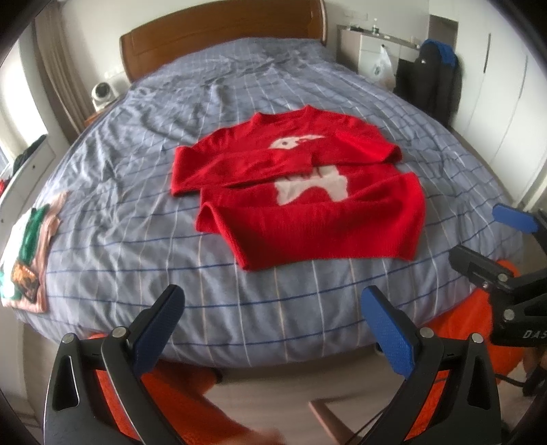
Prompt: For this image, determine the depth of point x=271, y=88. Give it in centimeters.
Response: In this image, the depth of point x=271, y=88 is roughly 64.3 cm.

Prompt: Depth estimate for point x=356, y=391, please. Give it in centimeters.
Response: Point x=356, y=391 has a depth from the camera of 53.1 cm.

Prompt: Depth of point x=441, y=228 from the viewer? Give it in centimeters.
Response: From the lens, point x=441, y=228 is about 27.2 cm away.

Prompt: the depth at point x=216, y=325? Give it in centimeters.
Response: Point x=216, y=325 is at a depth of 23.6 cm.

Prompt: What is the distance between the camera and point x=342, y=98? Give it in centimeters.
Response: Point x=342, y=98 appears at a camera distance of 54.6 cm.

